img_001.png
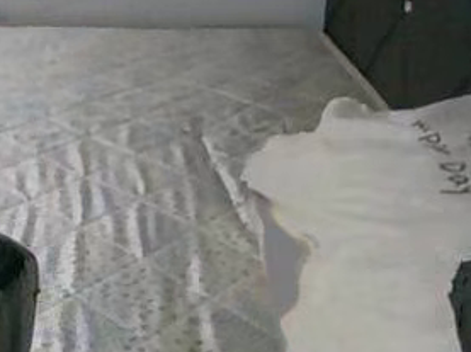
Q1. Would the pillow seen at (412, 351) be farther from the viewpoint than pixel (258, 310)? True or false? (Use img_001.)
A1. False

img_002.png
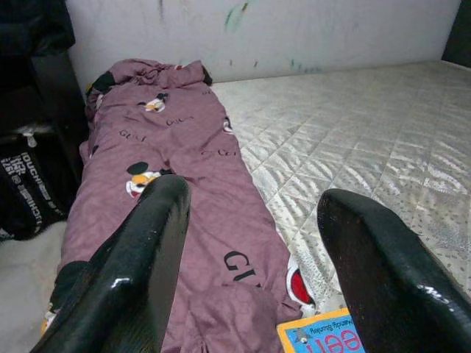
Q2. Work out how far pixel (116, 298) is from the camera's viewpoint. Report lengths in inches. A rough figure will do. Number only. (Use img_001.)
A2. 28

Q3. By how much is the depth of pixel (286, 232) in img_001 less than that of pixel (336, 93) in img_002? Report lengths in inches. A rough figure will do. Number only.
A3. 23

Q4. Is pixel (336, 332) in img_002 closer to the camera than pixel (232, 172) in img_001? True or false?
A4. True

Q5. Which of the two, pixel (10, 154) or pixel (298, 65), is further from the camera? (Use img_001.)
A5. pixel (298, 65)

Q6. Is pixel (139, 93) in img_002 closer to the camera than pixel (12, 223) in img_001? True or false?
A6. False

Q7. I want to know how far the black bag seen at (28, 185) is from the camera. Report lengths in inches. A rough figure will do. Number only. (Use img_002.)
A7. 42

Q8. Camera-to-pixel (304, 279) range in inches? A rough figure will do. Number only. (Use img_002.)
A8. 19

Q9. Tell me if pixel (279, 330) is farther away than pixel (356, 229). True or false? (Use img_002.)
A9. True

